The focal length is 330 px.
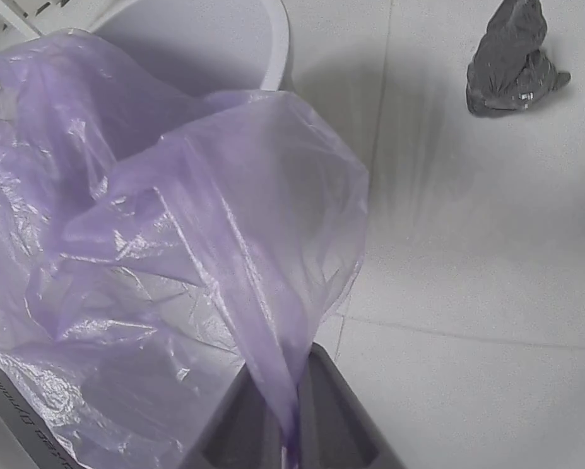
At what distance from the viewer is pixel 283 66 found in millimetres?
141

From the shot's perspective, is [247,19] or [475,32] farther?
[475,32]

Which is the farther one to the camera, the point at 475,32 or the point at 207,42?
the point at 475,32

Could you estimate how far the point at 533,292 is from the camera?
0.938 feet

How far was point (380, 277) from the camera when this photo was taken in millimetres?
338

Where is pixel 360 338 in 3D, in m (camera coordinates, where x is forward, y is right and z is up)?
(0.328, 0.068, -0.106)

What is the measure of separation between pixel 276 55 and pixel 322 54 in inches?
13.28

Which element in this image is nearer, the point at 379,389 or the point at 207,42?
the point at 207,42

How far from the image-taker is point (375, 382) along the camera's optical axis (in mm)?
313

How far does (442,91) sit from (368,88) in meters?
0.096

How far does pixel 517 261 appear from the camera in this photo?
0.298 meters

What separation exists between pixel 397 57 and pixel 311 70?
124 mm

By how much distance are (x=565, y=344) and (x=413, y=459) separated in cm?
18.3

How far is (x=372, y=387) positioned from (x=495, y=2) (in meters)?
0.541

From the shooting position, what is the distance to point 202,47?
0.835 feet

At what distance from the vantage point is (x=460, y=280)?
313mm

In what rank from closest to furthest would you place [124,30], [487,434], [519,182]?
[124,30] < [487,434] < [519,182]

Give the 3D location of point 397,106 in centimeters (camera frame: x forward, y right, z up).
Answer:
(37.6, 13.2, 15.6)

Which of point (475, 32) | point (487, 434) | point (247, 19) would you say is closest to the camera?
point (247, 19)

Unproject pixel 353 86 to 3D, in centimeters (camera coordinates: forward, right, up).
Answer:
(40.1, 8.2, 19.3)

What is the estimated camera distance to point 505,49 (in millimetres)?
203

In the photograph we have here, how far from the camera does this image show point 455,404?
28.5 cm

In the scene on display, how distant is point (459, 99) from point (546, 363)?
0.308 m
